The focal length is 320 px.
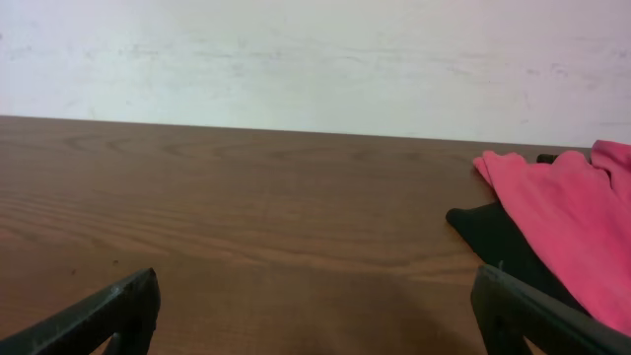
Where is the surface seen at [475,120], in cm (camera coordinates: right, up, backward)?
(29.3, 10.0, -57.2)

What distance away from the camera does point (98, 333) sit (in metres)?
0.07

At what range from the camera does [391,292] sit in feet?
0.98

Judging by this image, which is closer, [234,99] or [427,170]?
[427,170]

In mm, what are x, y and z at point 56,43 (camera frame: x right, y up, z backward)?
(-489, 253, -605)

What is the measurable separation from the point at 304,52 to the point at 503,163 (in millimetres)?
362

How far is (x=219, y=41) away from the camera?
1.842 feet

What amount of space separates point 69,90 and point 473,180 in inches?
30.77

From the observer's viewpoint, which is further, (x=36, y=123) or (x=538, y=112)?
(x=36, y=123)

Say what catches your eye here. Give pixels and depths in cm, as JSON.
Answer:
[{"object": "red shirt", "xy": [571, 213], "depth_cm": 37.7}, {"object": "black garment", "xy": [498, 242], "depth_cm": 34.5}]

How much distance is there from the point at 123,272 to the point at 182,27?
0.43 meters

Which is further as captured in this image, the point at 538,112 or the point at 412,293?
the point at 538,112

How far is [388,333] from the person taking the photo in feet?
0.86

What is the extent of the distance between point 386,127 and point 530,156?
0.25m

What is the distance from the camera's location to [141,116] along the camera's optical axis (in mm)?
658

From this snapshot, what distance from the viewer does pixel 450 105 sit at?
22.19 inches

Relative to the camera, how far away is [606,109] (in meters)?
0.53

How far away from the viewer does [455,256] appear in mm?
339
